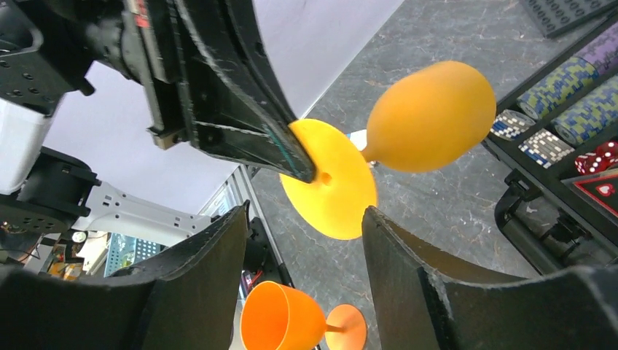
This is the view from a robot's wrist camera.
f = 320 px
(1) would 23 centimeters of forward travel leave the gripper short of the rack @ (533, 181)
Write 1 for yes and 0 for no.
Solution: 0
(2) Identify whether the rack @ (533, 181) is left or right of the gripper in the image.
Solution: right
